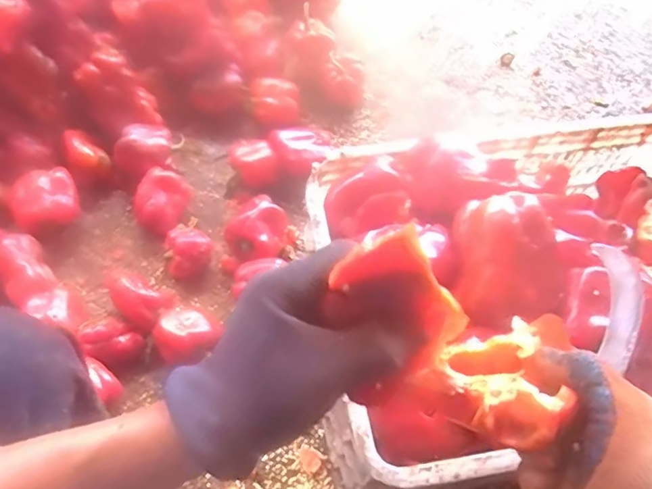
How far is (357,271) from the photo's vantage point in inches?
10.64

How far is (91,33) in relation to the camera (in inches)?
37.22

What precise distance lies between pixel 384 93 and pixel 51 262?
656mm

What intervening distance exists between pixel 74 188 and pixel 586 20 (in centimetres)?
112.4

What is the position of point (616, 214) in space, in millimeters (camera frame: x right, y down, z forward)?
(368, -38, 669)

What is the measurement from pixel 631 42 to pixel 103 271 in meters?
1.163

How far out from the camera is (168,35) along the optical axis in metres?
0.922

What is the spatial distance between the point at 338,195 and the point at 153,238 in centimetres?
39.2

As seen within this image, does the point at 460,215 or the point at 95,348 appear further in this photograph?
the point at 95,348

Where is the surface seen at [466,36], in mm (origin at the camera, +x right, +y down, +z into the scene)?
(300, -447, 1129)

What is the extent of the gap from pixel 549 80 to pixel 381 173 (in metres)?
0.681

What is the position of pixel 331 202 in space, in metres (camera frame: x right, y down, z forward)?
(0.006, -0.045, 0.562)

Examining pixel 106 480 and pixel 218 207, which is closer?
pixel 106 480

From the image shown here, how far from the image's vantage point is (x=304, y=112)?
0.930 m

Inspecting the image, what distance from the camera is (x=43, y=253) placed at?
802mm

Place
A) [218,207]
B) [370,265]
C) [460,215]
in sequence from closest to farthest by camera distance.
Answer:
1. [370,265]
2. [460,215]
3. [218,207]

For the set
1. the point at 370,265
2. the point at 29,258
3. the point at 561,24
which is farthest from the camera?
the point at 561,24

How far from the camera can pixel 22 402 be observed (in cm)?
33.6

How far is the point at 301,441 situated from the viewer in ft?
2.230

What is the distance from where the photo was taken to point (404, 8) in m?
1.152

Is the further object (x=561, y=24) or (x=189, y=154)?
(x=561, y=24)

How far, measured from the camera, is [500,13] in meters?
1.187

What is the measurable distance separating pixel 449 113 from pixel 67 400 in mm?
840
